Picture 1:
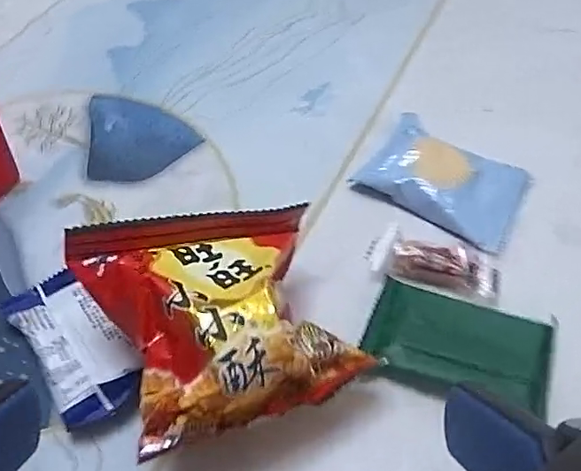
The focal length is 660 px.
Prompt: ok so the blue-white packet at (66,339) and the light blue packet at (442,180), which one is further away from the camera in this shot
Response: The light blue packet.

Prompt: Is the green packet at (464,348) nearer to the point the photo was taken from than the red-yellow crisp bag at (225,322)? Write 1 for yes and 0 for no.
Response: 0

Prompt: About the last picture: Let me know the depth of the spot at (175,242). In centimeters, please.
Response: Around 26.5 centimeters.

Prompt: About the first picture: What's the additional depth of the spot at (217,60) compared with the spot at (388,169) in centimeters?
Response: Around 9.1 centimeters.

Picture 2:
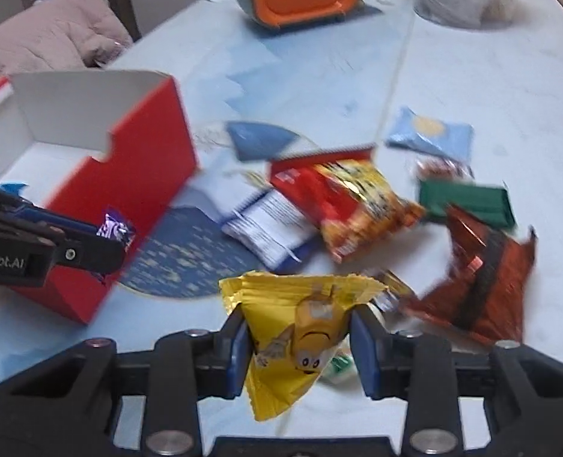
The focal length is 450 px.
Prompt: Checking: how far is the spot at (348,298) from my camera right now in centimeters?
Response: Around 13.6 centimeters.

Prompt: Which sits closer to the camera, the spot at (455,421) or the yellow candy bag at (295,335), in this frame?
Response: The spot at (455,421).

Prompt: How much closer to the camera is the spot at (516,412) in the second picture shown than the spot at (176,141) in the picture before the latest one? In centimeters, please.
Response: 32.3 centimeters.

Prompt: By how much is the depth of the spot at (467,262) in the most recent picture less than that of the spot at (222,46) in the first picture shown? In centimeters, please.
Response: 16.6 centimeters.

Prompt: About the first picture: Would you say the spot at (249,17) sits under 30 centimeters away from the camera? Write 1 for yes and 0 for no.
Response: 0

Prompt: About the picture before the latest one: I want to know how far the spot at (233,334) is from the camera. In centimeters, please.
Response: Around 22.7 centimeters.

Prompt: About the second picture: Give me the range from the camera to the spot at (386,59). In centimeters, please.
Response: Around 58.2 centimeters.

